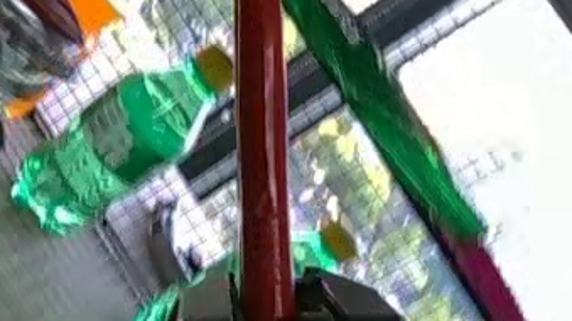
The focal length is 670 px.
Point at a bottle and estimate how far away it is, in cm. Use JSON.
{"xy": [144, 124], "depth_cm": 38.9}
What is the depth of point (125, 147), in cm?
39.3
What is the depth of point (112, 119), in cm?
38.9
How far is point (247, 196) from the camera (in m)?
0.083
